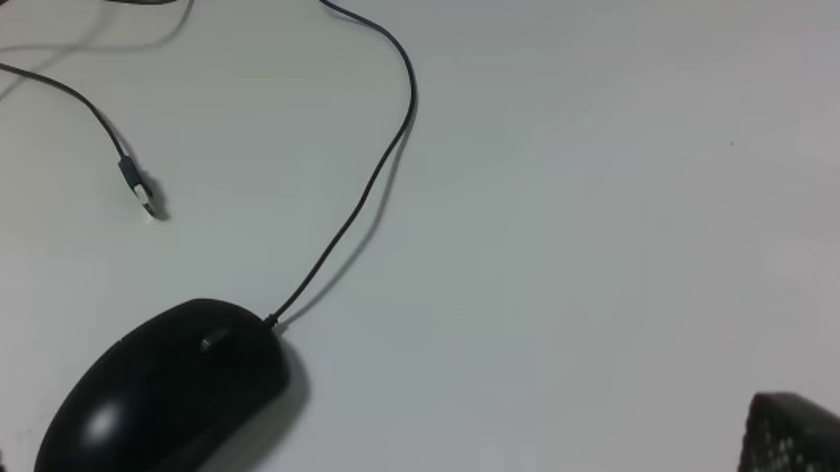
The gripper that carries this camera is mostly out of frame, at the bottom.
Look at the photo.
In the gripper's forward direction, the gap from the tips to the black mouse measures 22.3 centimetres.
From the hand's current position, the black mouse is to the left.
